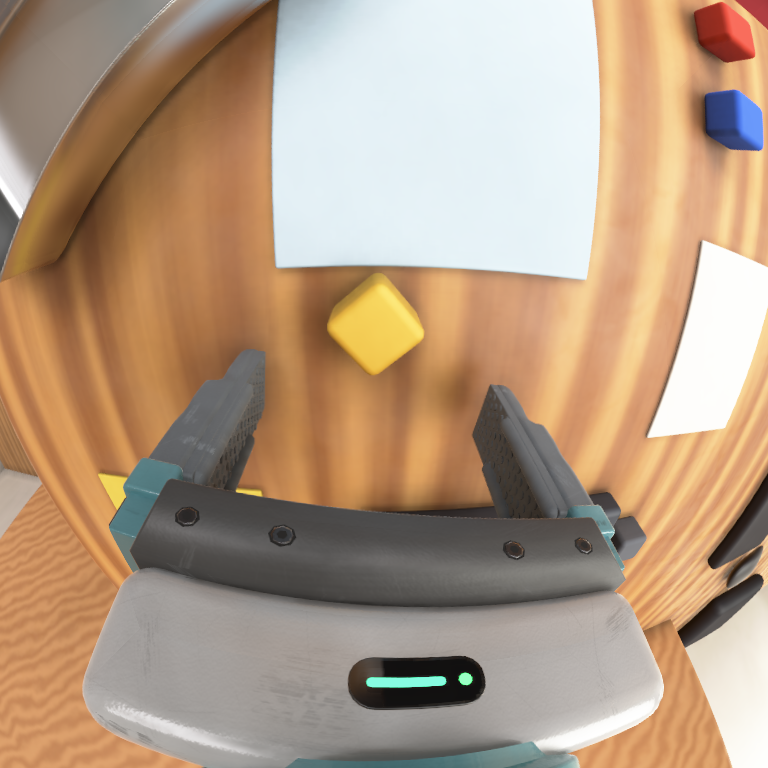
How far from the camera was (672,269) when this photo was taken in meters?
0.144

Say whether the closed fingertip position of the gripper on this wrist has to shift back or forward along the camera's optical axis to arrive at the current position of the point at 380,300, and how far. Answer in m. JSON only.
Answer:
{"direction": "back", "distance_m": 0.030}

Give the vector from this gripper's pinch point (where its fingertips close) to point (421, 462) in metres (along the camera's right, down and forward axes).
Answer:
(0.024, 0.038, 0.040)

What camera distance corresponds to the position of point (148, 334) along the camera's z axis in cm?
15.3

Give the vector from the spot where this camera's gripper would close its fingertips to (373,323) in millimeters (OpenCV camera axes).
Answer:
(0, -27, -27)

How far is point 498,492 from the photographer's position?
124mm

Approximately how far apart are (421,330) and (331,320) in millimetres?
33

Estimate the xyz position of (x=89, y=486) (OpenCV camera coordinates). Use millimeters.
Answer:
(-224, 78, 203)

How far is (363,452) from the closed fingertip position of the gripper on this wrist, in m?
0.048

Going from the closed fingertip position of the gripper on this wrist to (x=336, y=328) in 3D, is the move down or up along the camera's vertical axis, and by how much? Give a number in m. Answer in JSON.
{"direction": "up", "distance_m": 0.025}

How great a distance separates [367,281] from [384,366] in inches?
1.34

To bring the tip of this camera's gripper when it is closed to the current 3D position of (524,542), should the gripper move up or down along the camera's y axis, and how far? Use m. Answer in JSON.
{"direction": "down", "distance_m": 0.026}

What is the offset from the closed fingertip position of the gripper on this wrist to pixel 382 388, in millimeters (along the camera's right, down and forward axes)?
(3, -3, 18)

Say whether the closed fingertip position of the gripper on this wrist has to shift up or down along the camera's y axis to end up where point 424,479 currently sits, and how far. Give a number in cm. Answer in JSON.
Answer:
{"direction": "down", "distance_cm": 4.9}

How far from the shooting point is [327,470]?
0.637 feet

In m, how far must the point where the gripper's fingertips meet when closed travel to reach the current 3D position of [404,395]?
0.024

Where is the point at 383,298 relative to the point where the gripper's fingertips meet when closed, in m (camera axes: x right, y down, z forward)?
(0.003, -0.035, -0.031)

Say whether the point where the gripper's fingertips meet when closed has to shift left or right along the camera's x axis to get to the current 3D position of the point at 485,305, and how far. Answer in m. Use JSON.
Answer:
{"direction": "right", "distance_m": 0.049}

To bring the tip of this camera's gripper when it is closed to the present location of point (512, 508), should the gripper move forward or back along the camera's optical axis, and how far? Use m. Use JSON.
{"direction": "back", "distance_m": 0.040}

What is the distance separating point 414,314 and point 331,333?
33 mm
